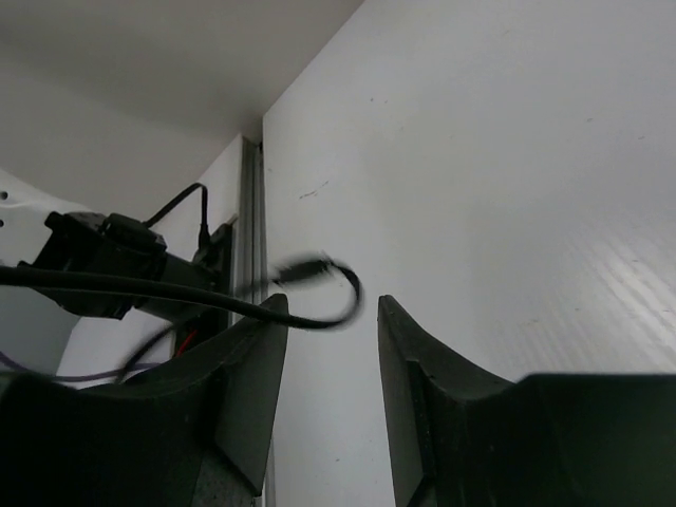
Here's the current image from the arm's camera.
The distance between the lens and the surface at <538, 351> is 7 inches.
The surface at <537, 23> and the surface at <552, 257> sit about 7 inches from each other.
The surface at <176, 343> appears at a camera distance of 18 inches.
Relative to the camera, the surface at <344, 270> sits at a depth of 11 inches.
